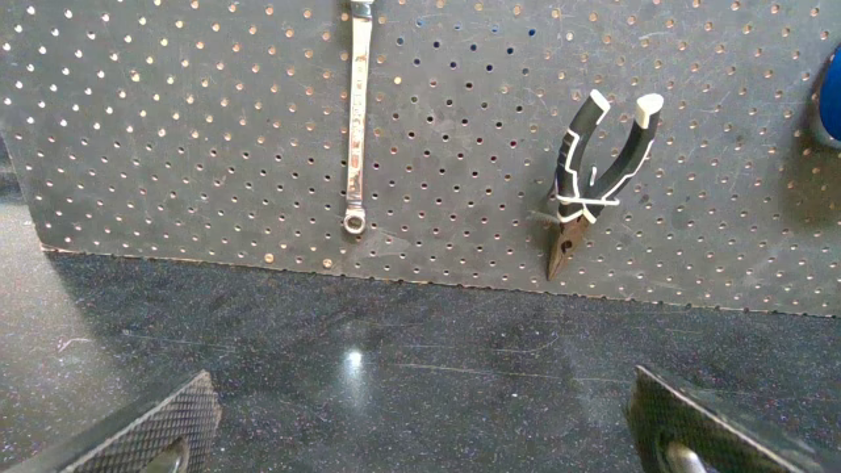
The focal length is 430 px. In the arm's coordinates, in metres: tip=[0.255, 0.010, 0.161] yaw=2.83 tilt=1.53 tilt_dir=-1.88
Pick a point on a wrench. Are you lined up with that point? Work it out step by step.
Wrench: pixel (355, 118)
Where the gripper would land if lowered vertically: below the picture
Offset right in the picture ≈ -0.059 m
Offset up in the picture ≈ 0.249 m
Picture right, in the arm's axes = (cos(yaw), sin(yaw)) = (cos(2.83), sin(2.83)) = (-0.952, 0.307)
Picture up, in the arm's axes = (-sin(yaw), cos(yaw)) = (-0.307, -0.952)
Move = offset right × picture right + offset up × picture up = -0.059 × (-0.952, 0.307) + 0.249 × (-0.307, -0.952) = (-0.020, -0.255) m
Target = tip + move = (0.255, 0.010) + (-0.020, -0.255) = (0.235, -0.245) m
Distance to move = √((-0.020)² + (-0.255)²) = 0.256 m
Lined up (within 0.02 m)? 0.256 ≥ 0.02, so no
